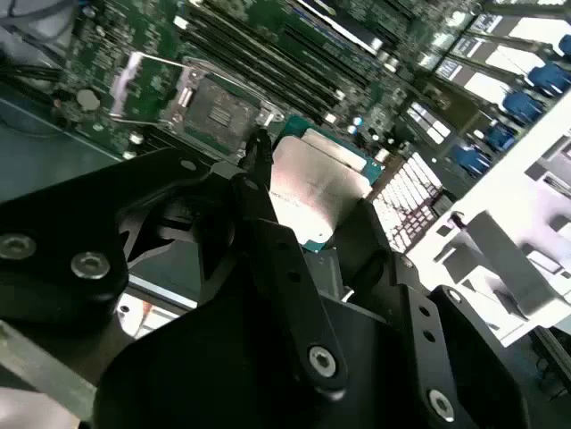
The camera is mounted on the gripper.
(1) Length of the straight line joining the spot at pixel (136, 280) and the spot at pixel (211, 114)?
Options: 8.5 centimeters | 34.9 centimeters | 17.3 centimeters
Solution: 17.3 centimeters
(2) Estimate the distance between the camera and the spot at pixel (313, 21).
Options: 30.3 centimeters | 64.7 centimeters | 14.2 centimeters
Solution: 30.3 centimeters
(3) Compute the depth of the spot at pixel (326, 225) in camera coordinates.
Options: 9.5 centimeters | 5.5 centimeters | 16.4 centimeters | 3.2 centimeters
Solution: 16.4 centimeters
(4) Say the depth of the spot at pixel (211, 114).
Options: 166.2 centimeters | 58.1 centimeters | 98.3 centimeters | 34.3 centimeters
Solution: 34.3 centimeters
(5) I need to know: is the spot at pixel (136, 280) nearer the camera than the spot at pixel (269, 45) is?
Options: No | Yes
Solution: Yes
(6) Report the depth value at the spot at pixel (42, 125).
Options: 10.5 centimeters | 34.0 centimeters | 61.3 centimeters | 18.9 centimeters
Solution: 34.0 centimeters
(7) Please tell me the depth of the spot at pixel (111, 133) as seen from the camera.
Options: 35.4 centimeters | 17.9 centimeters
Solution: 35.4 centimeters
(8) Give an estimate of the distance between the spot at pixel (42, 125) and the spot at pixel (326, 225).
Options: 122.6 centimeters | 62.9 centimeters | 32.2 centimeters | 239.0 centimeters
Solution: 32.2 centimeters
